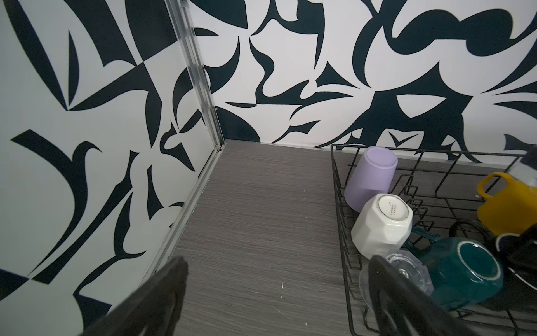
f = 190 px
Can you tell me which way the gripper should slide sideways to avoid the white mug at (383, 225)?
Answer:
left
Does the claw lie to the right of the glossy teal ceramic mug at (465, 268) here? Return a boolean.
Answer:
false
